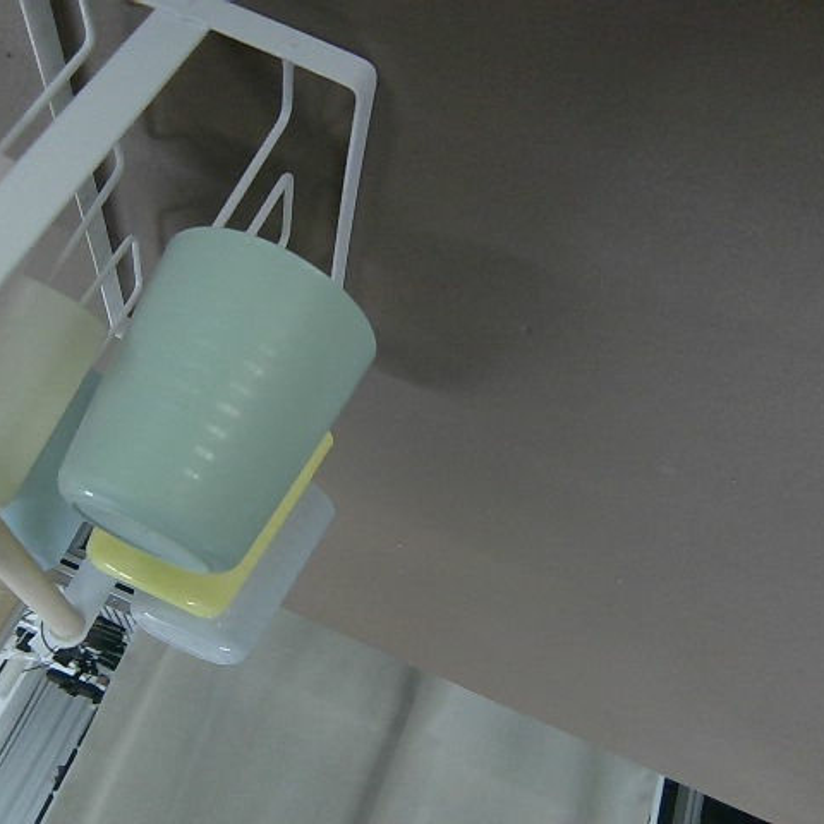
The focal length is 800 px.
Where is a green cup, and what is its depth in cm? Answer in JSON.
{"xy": [246, 352], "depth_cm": 21.7}
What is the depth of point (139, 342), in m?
0.223
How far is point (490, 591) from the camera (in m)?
0.606
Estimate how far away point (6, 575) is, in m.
0.292
